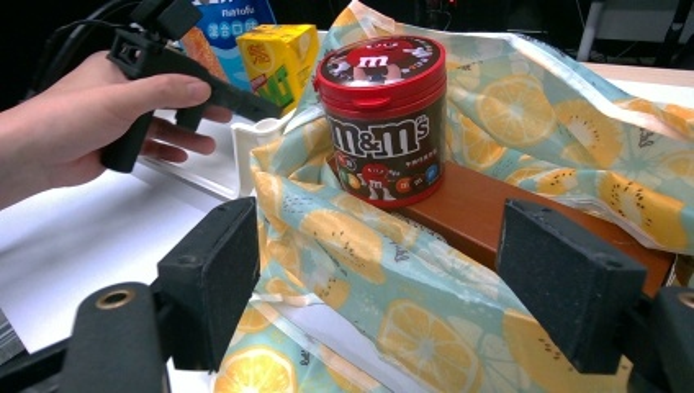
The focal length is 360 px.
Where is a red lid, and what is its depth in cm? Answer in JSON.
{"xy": [382, 74], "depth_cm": 15.9}
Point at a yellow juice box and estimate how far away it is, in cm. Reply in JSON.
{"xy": [279, 46], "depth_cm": 30.5}
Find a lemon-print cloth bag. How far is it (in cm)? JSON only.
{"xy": [585, 143], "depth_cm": 20.6}
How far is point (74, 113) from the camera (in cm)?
23.7
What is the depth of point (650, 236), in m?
0.150
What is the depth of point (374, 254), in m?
0.149
